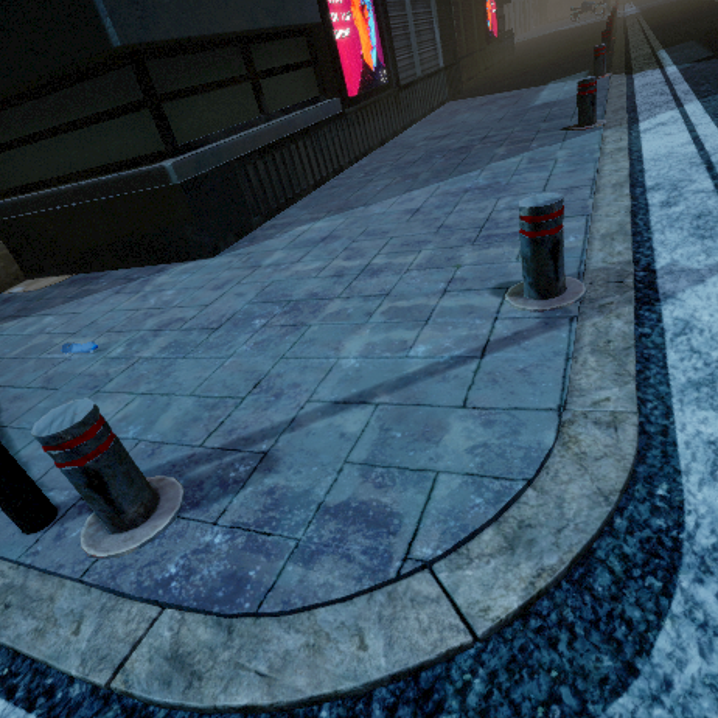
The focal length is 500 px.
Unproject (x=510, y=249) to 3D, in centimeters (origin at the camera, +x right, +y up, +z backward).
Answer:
(113, 80, -373)

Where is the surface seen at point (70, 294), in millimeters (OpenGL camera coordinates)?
(-3282, 714, -5826)

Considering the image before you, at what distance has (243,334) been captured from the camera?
3593 millimetres

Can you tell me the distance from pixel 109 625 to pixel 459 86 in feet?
51.4

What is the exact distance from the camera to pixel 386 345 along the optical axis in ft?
9.61

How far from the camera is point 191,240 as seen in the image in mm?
5612

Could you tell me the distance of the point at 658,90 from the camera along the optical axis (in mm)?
7922

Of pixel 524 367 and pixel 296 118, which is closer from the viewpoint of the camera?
pixel 524 367

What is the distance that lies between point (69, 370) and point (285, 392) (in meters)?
2.09

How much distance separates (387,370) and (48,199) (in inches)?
220

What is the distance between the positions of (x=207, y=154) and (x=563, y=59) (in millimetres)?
14570

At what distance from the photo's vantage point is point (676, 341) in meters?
2.41

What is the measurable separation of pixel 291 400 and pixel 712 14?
2213 centimetres

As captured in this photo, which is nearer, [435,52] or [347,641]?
[347,641]

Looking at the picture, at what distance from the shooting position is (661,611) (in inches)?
52.8

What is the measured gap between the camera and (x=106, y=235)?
19.9ft

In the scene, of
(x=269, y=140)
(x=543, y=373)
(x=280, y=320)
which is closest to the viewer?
(x=543, y=373)

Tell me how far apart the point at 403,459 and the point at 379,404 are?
43 cm

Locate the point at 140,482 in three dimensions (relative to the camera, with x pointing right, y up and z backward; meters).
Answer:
(-0.91, -0.52, -2.08)

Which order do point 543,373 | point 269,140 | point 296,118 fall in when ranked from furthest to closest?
point 296,118, point 269,140, point 543,373

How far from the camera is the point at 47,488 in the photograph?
2.52 meters

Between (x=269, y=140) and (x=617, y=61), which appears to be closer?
(x=269, y=140)

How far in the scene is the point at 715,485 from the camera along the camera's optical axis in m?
1.64
